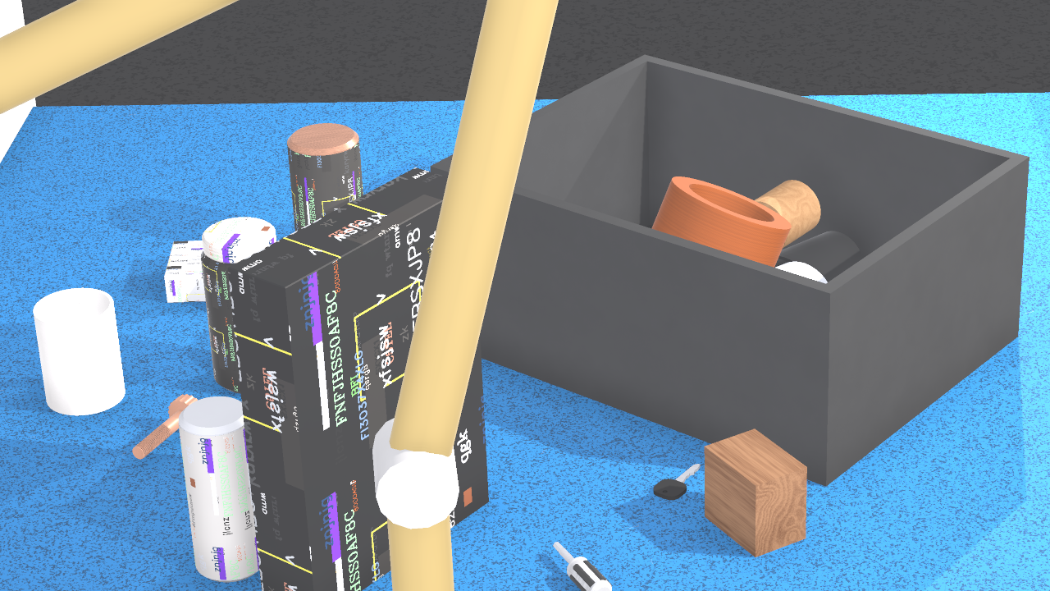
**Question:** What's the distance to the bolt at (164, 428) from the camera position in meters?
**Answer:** 2.00 m

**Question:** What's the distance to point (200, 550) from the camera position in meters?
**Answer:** 1.82 m

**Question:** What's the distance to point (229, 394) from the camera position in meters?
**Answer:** 2.08 m

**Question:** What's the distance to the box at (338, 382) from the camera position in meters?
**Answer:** 1.72 m

